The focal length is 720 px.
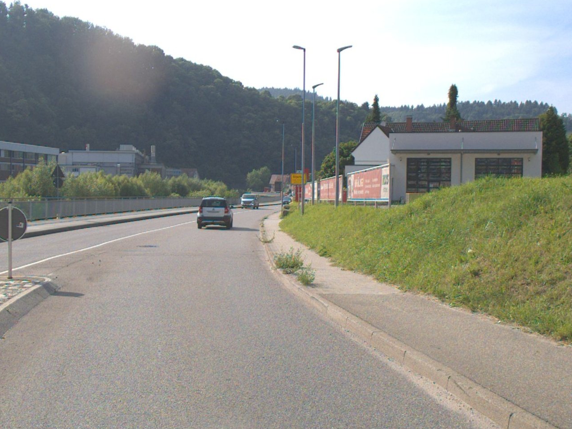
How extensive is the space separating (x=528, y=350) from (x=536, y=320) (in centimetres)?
108

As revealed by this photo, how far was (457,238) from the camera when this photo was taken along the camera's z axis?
12.6 meters

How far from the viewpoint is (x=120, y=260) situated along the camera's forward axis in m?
19.1

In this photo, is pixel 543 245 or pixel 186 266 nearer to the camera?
pixel 543 245

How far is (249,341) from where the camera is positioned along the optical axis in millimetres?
8072

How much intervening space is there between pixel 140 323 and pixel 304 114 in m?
26.6

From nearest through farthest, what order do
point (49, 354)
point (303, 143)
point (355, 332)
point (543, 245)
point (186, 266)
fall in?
point (49, 354), point (355, 332), point (543, 245), point (186, 266), point (303, 143)

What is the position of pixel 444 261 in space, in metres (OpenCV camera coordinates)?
(2.58, 0.73, 12.00)

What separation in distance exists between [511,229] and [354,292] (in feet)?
8.51

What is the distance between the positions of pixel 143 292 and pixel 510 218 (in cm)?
615

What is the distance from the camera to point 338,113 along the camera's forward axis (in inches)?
1125

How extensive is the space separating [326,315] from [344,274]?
4618 millimetres

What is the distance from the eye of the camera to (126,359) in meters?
7.11

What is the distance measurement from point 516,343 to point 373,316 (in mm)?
2034

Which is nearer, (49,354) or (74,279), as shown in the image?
(49,354)

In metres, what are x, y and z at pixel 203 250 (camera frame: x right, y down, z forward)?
(-2.59, 1.07, 22.61)

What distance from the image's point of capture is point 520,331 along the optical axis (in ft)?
25.9

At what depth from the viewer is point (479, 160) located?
65.7 meters

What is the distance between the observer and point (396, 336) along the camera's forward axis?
768 cm

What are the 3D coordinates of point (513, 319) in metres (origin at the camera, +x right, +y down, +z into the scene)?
(2.54, 1.12, 8.34)

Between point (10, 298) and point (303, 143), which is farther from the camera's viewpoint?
point (303, 143)

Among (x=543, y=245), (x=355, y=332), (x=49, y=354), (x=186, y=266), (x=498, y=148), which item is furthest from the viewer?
(x=498, y=148)

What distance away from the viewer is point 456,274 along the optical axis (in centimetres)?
1078
